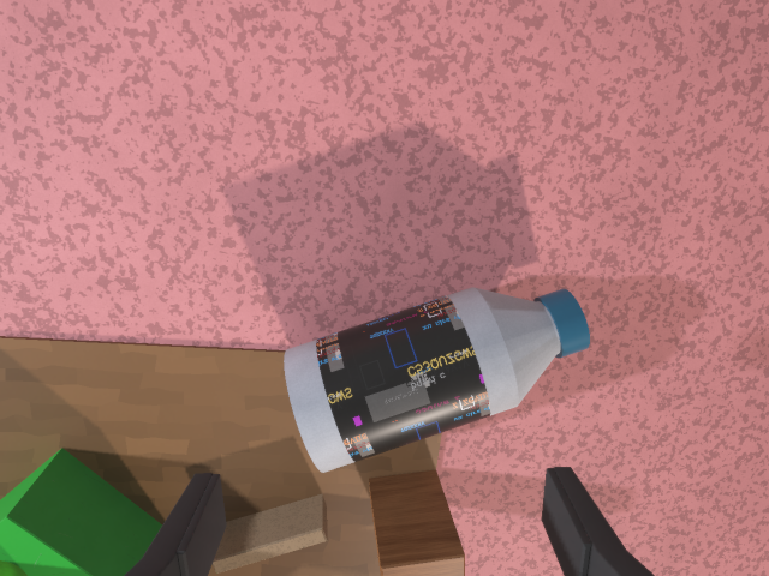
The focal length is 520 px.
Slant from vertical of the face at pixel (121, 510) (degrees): 0
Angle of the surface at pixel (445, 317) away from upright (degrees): 23
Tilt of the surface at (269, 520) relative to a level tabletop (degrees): 90
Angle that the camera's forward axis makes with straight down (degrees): 18
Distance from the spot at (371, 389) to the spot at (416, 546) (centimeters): 9
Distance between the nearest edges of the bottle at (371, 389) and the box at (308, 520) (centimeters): 4
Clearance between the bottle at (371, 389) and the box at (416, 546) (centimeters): 4
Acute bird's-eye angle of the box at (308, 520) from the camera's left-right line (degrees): 14
